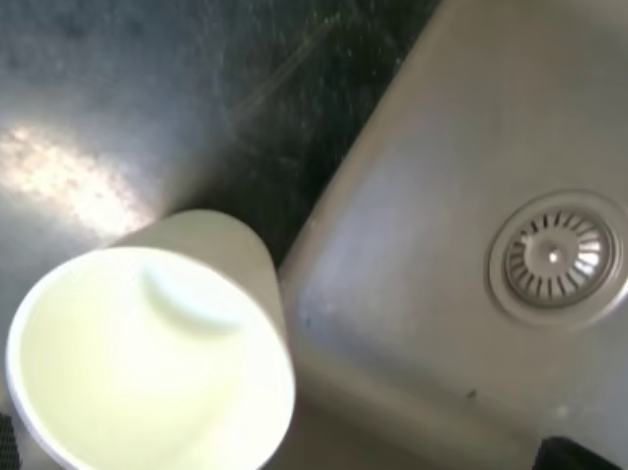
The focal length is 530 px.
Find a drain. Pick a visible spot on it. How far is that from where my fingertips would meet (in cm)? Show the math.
Where the fingertips would meet: at (274, 432), depth ~ 9.9 cm
Drain: at (565, 257), depth ~ 21.9 cm
Forward = object depth - fingertip depth = 21.9 - 9.9 = 12.0 cm
Right of the fingertips ~ 12.1 cm
Down from the fingertips ~ -3.5 cm
Total distance = sqrt(forward**2 + right**2 + down**2) = sqrt(12.0**2 + 12.1**2 + (-3.5)**2) = 17.4 cm
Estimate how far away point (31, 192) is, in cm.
21.0
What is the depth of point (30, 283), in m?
0.225
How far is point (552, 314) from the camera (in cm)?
22.7
